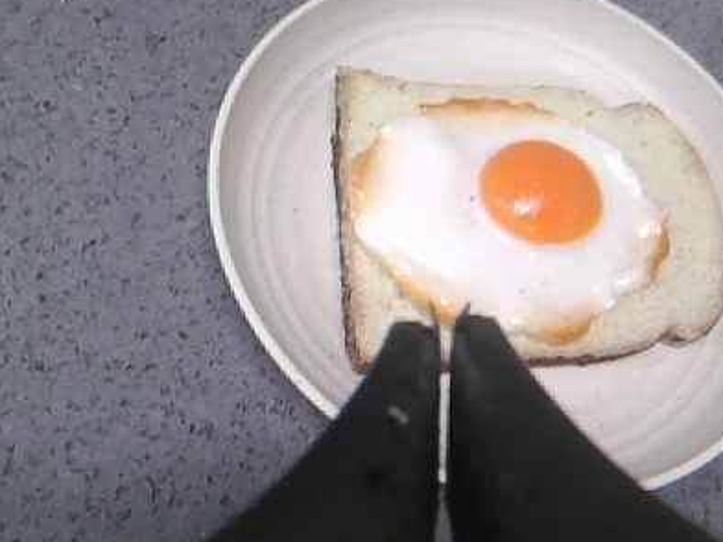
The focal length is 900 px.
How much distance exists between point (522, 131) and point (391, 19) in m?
0.07

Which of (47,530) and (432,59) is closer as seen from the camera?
(47,530)

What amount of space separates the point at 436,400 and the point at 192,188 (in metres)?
0.21

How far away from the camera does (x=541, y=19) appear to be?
13.39 inches

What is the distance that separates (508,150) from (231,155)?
0.294 feet

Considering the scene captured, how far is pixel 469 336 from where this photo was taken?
0.363 ft

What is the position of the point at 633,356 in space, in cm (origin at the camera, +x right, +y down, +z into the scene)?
(8.9, 2.8, 29.6)

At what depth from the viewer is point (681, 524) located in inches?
2.84

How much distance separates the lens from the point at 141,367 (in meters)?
0.27

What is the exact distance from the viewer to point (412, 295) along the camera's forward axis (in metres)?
0.27

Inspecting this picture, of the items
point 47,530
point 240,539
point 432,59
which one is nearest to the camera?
point 240,539

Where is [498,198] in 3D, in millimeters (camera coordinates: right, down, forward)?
(44, -23, 287)

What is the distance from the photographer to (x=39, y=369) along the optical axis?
266 mm

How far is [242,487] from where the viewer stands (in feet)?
0.85

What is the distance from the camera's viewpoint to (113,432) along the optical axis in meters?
0.26

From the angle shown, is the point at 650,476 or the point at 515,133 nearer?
the point at 650,476

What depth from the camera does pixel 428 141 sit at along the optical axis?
29.1 cm

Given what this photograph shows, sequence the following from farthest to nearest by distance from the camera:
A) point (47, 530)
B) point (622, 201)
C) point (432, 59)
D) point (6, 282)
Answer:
point (432, 59) > point (622, 201) > point (6, 282) > point (47, 530)

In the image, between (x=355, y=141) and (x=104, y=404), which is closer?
(x=104, y=404)

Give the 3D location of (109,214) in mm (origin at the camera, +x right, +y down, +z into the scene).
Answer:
(-78, -18, 289)

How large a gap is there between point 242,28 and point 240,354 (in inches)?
4.95

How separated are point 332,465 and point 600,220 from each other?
0.740 feet

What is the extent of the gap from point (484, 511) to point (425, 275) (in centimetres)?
18.8
